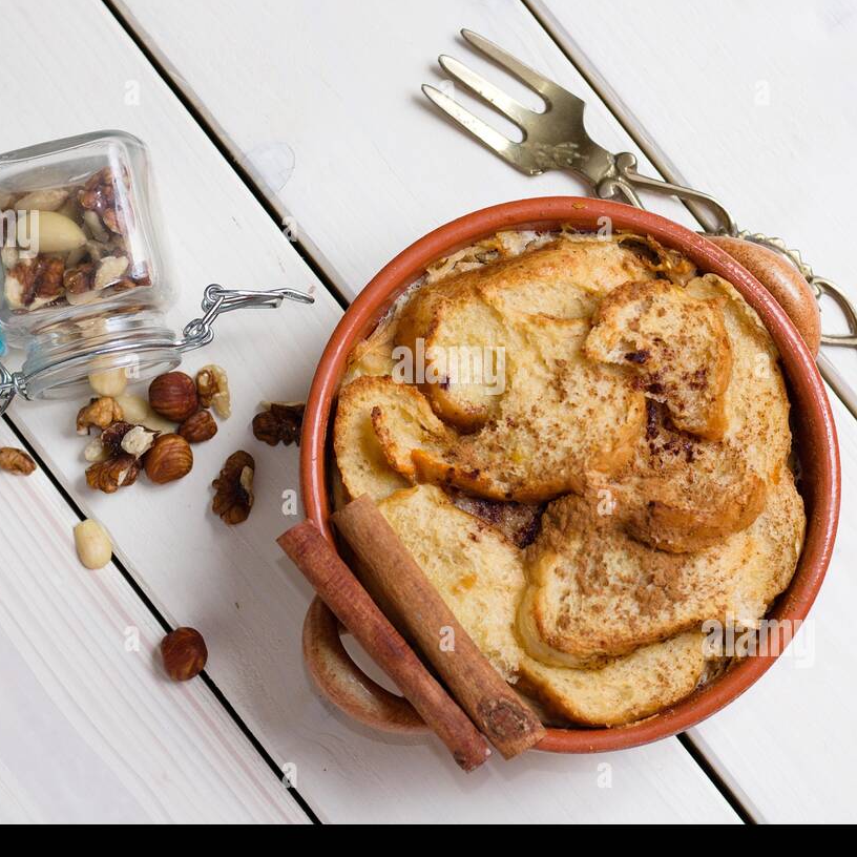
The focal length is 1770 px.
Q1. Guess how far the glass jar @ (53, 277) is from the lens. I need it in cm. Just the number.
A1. 56.4

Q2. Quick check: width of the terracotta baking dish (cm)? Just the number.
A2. 16.4

